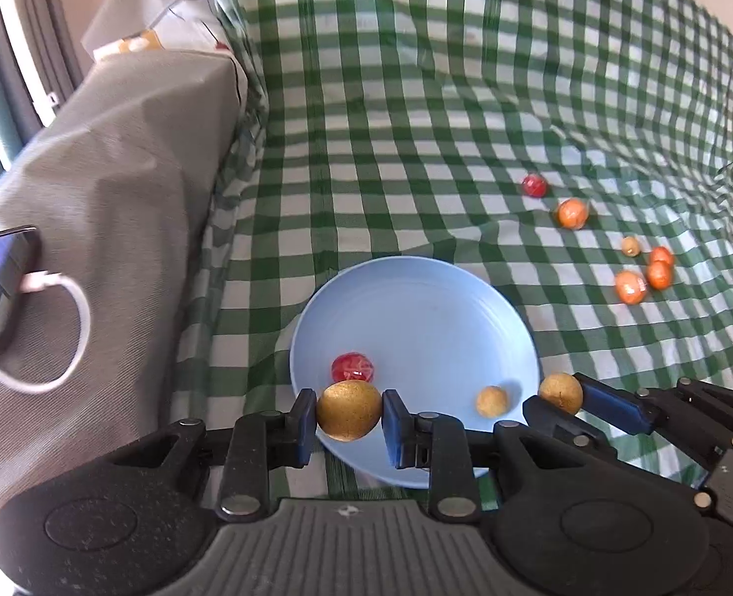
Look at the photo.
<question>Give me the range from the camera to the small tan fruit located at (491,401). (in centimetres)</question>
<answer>26.2 cm</answer>
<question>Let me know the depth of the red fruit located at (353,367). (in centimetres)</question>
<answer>26.5 cm</answer>
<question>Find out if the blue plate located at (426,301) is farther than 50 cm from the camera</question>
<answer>No</answer>
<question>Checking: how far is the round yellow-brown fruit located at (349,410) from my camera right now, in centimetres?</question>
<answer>12.9 cm</answer>
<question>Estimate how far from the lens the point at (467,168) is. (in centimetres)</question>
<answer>46.5 cm</answer>
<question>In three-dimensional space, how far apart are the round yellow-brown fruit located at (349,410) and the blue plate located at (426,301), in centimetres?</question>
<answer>21.0 cm</answer>
